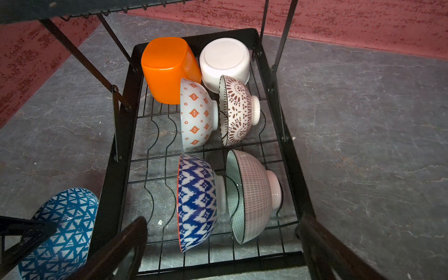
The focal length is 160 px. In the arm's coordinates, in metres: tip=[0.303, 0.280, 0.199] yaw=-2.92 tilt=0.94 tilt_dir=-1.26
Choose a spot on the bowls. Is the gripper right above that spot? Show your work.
Bowls: pixel (196, 201)
Going straight down, the gripper lands at: (232, 223)
Error right in the picture ≈ -0.033 m
Error up in the picture ≈ 0.020 m
Picture right, in the arm's axes = (cos(yaw), sin(yaw)) = (cos(-2.92), sin(-2.92)) = (-0.976, -0.220)
Picture up, in the arm's axes = (-sin(yaw), cos(yaw)) = (0.220, -0.976)
Move = error right × picture right + error up × picture up = -0.033 × (-0.976, -0.220) + 0.020 × (0.220, -0.976) = (0.037, -0.012) m
Target = tip + move = (0.303, 0.280) + (0.037, -0.012) = (0.340, 0.268) m
Distance to move = √(0.037² + (-0.012)²) = 0.039 m
Lined up (within 0.02 m)? 0.039 ≥ 0.02, so no
